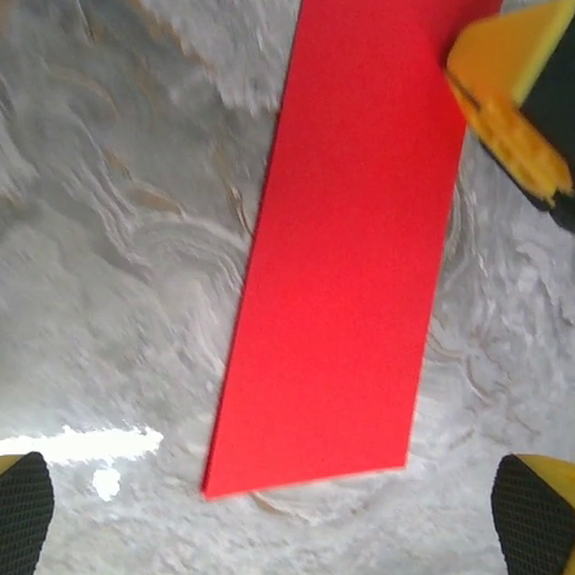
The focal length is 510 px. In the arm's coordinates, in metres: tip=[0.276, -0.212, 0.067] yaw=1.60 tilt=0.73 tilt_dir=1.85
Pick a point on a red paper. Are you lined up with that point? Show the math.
Red paper: at (327, 348)
Going straight down, the gripper lands at: (133, 380)
Gap right in the picture ≈ 0.074 m
Gap up in the picture ≈ -0.010 m (measured in the arm's xy plane; from this camera angle, the point appears above the landing spot)
Picture right, in the arm's axes = (cos(yaw), sin(yaw)) = (cos(1.60), sin(1.60)) = (-0.029, 1.000)
Picture up, in the arm's axes = (-sin(yaw), cos(yaw)) = (-1.000, -0.029)
Move = gap right × picture right + gap up × picture up = 0.074 × (-0.029, 1.000) + (-0.010) × (-1.000, -0.029) = (0.008, 0.074) m
Target = tip + move = (0.276, -0.212) + (0.008, 0.074) = (0.284, -0.138) m
Distance to move = √(0.008² + 0.074²) = 0.074 m
Lined up (within 0.02 m)? 0.074 ≥ 0.02, so no
